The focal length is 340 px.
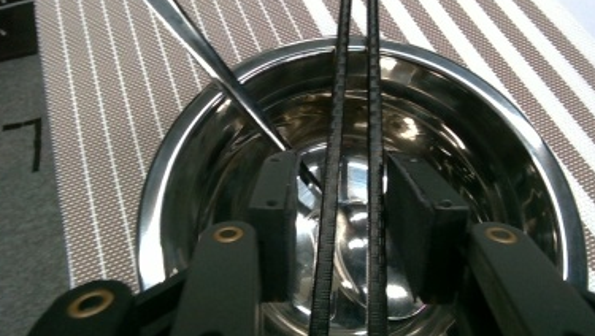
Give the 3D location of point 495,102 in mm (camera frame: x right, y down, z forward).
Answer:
(71, -24, 119)

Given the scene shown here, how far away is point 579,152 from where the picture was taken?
0.547 feet

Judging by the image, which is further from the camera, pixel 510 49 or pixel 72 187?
pixel 510 49

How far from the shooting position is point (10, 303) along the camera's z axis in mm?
775

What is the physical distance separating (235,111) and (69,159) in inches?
3.96

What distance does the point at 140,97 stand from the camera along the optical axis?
183mm

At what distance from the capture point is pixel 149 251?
101mm

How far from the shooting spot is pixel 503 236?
0.07m

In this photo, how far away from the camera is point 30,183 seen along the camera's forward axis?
2.896 ft

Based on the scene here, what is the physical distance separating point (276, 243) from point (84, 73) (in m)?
0.17

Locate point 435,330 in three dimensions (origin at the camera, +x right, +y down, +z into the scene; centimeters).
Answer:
(4.3, 5.0, 10.6)

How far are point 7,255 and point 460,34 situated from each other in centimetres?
102.1

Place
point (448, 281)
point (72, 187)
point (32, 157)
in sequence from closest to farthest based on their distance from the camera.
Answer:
point (448, 281) < point (72, 187) < point (32, 157)

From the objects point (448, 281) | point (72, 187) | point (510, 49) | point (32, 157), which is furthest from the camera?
point (32, 157)

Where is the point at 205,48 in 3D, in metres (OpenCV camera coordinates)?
(-0.032, -0.041, 0.118)

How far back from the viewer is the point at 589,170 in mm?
163

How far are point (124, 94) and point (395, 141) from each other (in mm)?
142

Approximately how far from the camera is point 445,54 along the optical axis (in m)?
0.19

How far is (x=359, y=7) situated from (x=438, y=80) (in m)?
0.10

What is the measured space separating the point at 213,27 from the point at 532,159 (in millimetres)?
175

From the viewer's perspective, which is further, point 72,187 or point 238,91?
point 72,187

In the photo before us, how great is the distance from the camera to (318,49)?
13.0cm

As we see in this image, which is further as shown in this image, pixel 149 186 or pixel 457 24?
pixel 457 24
